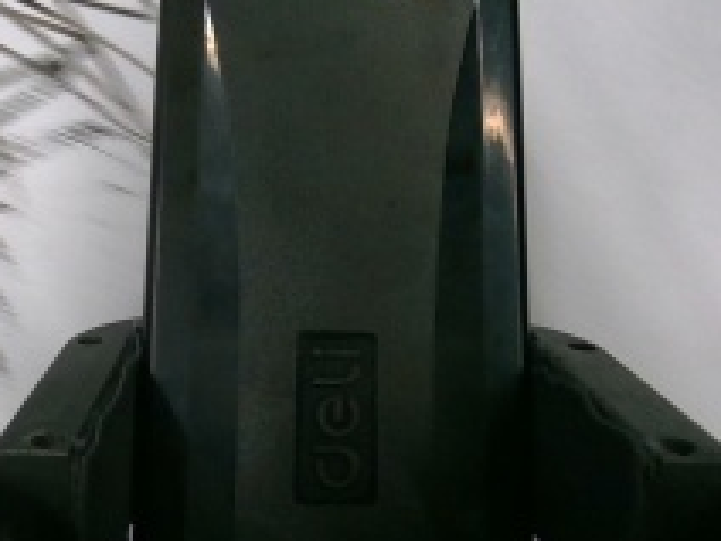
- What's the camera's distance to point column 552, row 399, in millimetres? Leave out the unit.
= 80
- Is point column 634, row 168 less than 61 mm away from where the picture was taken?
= No.
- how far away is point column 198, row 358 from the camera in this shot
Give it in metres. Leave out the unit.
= 0.077
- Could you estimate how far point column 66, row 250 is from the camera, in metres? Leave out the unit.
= 0.113
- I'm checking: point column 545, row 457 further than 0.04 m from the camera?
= Yes.
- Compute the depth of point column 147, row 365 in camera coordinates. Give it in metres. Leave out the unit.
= 0.078
